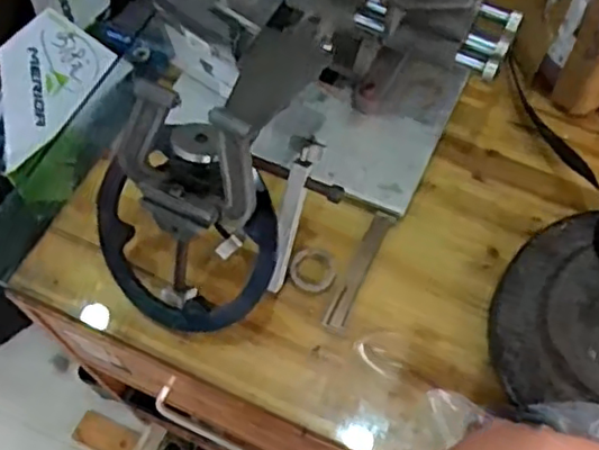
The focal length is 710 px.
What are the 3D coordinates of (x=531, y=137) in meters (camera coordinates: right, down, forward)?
(0.253, -0.095, 0.764)

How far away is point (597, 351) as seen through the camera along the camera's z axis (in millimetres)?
589

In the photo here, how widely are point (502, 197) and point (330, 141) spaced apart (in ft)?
0.627

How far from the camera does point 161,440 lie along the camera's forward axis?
120.2cm

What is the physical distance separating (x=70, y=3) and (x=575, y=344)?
1.396m

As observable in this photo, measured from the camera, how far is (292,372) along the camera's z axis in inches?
25.73

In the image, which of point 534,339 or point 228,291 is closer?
point 534,339

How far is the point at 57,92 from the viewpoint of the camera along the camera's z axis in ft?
4.288

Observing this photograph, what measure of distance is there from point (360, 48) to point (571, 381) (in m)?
0.406

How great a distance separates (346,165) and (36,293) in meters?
0.333

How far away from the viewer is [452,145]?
758mm

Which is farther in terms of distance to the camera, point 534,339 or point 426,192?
point 426,192

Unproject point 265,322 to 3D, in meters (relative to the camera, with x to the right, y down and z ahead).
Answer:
(-0.032, 0.093, 0.678)

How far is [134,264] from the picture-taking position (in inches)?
27.74

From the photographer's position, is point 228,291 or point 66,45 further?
point 66,45

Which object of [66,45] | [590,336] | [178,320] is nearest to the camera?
[590,336]

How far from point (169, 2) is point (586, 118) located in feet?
1.487

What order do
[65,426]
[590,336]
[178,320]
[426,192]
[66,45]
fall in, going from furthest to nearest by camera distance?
[65,426] > [66,45] > [426,192] > [178,320] > [590,336]

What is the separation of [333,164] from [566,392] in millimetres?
316

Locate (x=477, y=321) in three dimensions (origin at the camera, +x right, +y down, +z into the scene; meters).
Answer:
(0.174, 0.094, 0.677)

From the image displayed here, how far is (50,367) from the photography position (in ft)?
4.893

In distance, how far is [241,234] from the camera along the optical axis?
0.625 m

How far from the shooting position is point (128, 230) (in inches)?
26.79
